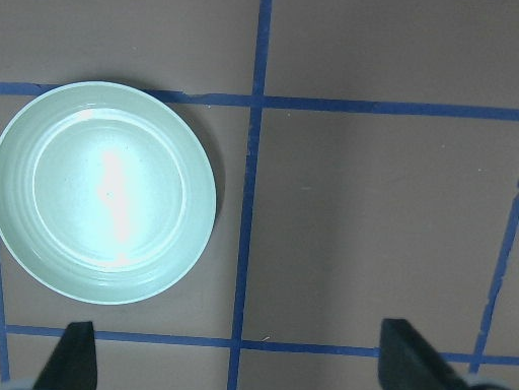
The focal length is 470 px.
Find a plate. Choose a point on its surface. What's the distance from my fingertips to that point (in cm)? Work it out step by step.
Where the fingertips would meet: pixel (236, 330), depth ≈ 15.9 cm
Plate: pixel (103, 183), depth ≈ 42.2 cm
Forward = object depth − fingertip depth = 42.2 − 15.9 = 26.3 cm
Right of the fingertips ≈ -9.9 cm
Down from the fingertips ≈ -6.7 cm
Total distance = √(forward² + right² + down²) = √(26.3² + (-9.9)² + (-6.7)²) = 28.9 cm
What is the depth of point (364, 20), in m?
0.380
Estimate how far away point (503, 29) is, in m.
0.378
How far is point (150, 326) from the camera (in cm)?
47.2
